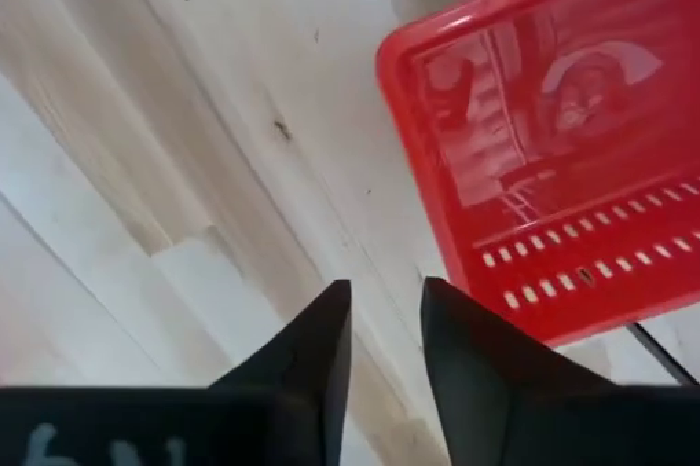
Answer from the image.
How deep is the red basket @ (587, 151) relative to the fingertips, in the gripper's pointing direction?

11.6 cm

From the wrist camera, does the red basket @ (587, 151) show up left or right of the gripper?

right

